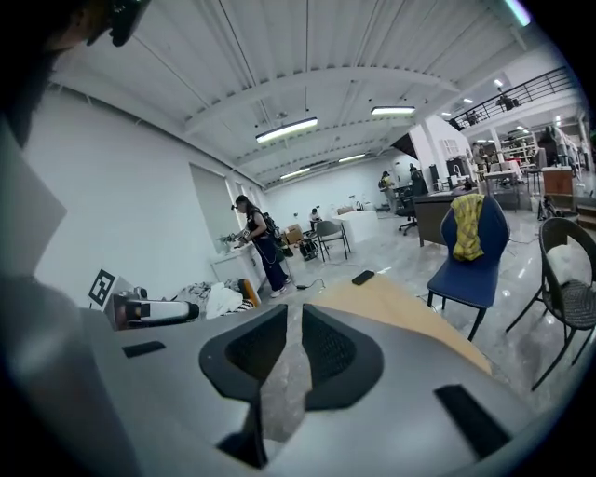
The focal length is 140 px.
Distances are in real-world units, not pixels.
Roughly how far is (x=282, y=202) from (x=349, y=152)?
9.368 ft

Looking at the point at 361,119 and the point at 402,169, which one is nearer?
the point at 361,119

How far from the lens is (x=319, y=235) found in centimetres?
229.6

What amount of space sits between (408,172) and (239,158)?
17.075ft

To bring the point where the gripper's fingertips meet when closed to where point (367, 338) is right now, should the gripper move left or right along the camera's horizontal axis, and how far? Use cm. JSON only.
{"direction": "right", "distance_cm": 4.1}

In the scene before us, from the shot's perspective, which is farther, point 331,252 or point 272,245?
point 331,252

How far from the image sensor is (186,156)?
5.464 feet

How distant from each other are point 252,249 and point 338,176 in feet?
12.640

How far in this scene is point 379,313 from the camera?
0.542m

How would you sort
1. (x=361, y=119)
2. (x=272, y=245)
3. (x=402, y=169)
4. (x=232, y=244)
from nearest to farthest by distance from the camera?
(x=272, y=245) → (x=232, y=244) → (x=361, y=119) → (x=402, y=169)

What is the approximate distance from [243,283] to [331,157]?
4.530 m

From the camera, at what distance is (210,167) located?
2.331 meters

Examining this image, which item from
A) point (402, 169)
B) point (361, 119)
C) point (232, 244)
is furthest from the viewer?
point (402, 169)

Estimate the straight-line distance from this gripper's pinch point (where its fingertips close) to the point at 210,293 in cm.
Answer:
138.1

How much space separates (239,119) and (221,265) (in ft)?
7.571

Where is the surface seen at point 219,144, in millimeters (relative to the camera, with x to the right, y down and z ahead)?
(-1550, -1779, 2237)

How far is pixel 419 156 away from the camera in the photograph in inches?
116.77

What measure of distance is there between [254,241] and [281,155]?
2996 mm

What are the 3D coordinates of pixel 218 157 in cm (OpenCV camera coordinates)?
(-163.5, -158.9, 240.9)

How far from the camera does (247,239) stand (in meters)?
1.689

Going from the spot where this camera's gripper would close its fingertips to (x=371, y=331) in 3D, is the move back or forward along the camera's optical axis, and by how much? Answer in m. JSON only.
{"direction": "back", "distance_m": 0.045}

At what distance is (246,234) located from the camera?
66.90 inches

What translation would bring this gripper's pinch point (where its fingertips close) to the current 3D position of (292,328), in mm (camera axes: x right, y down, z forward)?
(-48, 809, 1060)

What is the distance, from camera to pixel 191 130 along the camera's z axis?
140.1 centimetres

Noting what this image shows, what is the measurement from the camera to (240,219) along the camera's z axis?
3256 mm

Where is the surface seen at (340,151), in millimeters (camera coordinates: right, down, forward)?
(1383, -2811, 4146)

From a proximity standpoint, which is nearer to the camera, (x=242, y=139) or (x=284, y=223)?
(x=242, y=139)
